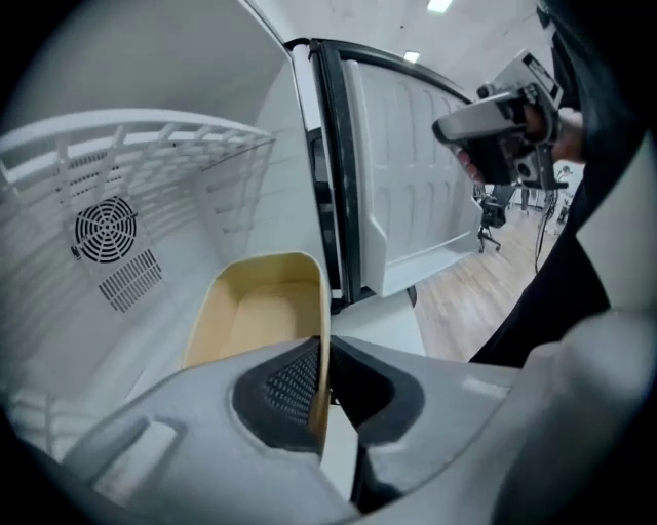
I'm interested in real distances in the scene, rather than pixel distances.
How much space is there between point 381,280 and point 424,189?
0.205m

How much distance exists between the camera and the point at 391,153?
0.692ft

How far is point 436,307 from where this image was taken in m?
1.289

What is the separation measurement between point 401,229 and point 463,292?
5.519 ft

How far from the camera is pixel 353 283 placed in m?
0.293

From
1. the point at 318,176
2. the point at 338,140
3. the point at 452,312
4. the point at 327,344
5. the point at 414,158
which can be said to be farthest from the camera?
the point at 452,312

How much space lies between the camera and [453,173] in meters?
0.266

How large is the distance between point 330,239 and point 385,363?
0.205 meters

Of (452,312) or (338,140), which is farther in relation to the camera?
(452,312)

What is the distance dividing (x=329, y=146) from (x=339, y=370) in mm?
240

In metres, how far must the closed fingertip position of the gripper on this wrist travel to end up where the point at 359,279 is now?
0.193

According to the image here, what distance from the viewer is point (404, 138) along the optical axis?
20.4 centimetres

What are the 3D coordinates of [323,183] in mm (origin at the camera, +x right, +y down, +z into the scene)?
(-5, -109, 204)

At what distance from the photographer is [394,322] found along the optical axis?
1.010 feet

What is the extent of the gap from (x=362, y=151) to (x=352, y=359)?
9.14 inches

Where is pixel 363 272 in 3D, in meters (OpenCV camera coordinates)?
(0.068, 0.022, 0.287)

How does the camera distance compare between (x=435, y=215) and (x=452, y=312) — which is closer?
(x=435, y=215)

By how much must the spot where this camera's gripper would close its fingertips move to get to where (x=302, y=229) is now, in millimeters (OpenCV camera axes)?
(-49, -104, 135)

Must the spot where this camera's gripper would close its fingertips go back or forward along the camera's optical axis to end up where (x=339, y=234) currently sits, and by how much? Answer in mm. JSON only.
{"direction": "forward", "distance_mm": 137}

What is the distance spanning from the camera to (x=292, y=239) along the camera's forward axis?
25.6 centimetres

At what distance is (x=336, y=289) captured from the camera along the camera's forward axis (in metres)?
0.313

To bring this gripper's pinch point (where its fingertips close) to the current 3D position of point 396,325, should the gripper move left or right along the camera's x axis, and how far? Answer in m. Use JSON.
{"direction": "right", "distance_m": 0.140}

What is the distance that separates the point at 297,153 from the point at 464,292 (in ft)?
6.292

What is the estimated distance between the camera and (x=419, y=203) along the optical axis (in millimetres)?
277

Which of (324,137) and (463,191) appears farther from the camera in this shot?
(463,191)

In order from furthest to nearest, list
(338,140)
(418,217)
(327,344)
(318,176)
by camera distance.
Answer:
(418,217) > (318,176) > (338,140) > (327,344)

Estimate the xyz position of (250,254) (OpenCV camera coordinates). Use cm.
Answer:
(-15.0, -1.1, 28.4)
